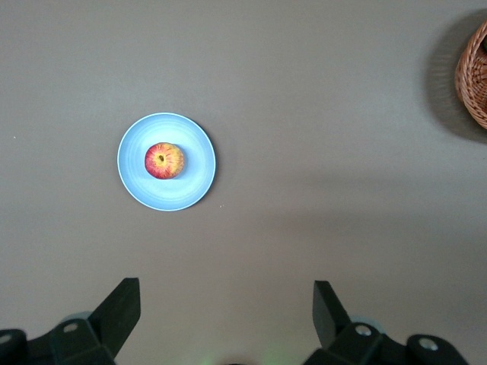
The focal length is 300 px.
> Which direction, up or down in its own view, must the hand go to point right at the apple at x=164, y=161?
up
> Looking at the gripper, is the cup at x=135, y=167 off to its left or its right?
Not found
